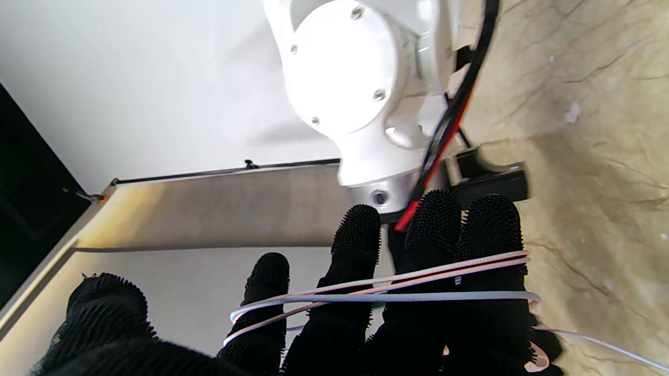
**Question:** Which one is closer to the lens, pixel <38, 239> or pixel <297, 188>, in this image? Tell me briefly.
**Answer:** I'd say pixel <297, 188>.

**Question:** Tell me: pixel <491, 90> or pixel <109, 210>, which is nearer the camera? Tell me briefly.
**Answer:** pixel <491, 90>

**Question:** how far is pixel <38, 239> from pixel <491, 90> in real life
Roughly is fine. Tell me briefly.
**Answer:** My estimate is 253 centimeters.

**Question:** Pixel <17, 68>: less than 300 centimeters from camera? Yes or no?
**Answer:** yes

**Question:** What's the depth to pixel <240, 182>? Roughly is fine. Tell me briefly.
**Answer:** Maybe 106 centimeters.

